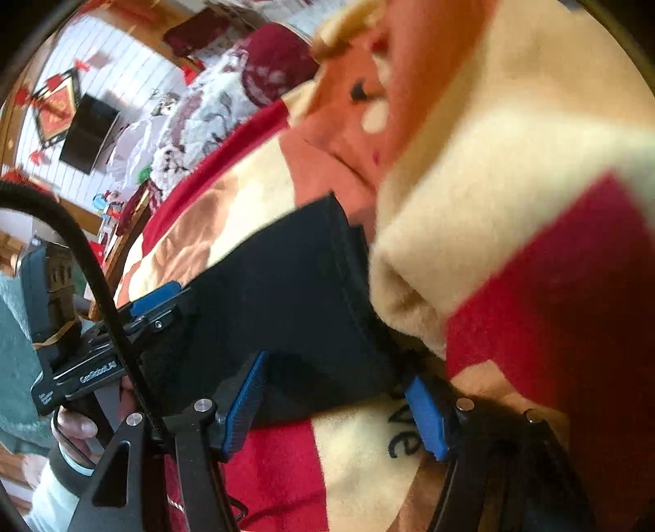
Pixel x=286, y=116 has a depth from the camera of 26.8 centimeters.
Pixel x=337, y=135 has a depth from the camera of 19.2 centimeters.
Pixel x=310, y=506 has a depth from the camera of 10.5 centimeters.
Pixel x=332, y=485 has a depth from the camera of 10.8 centimeters.
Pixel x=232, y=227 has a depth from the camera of 21.3 centimeters.
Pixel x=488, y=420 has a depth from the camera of 6.2 centimeters.
